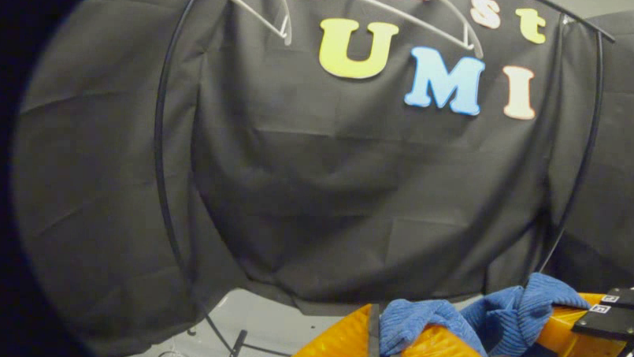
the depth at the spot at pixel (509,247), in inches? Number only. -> 34.7
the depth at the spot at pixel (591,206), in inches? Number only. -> 24.4
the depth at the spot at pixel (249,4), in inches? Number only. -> 34.5
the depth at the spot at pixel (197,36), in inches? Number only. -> 34.1
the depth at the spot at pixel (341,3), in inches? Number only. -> 33.3
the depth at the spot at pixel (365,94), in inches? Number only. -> 33.5
